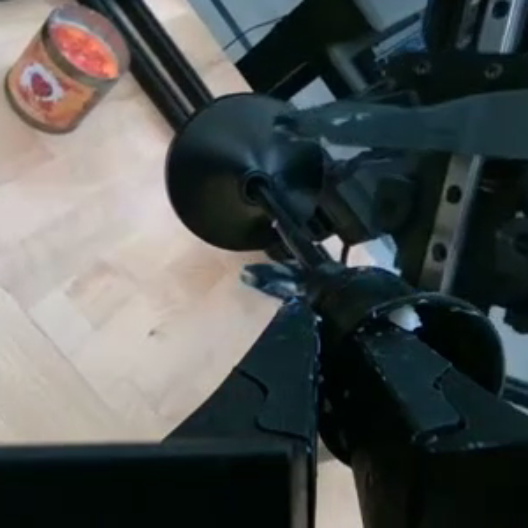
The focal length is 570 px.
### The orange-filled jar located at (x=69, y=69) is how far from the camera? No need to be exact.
Approximately 46 cm

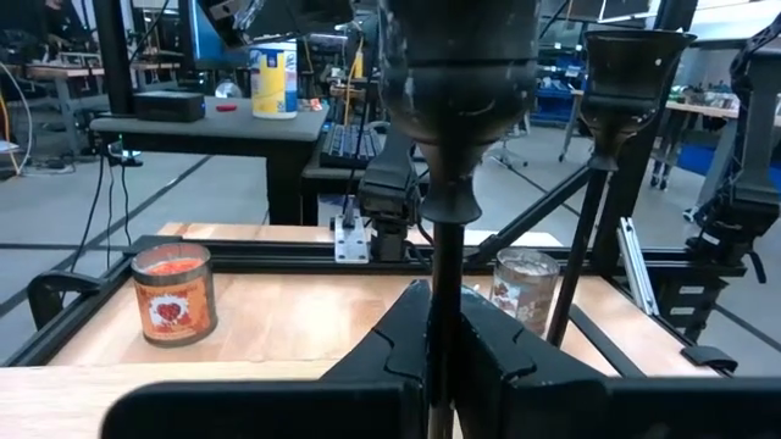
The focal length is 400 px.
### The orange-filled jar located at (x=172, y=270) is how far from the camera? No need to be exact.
Approximately 40 cm

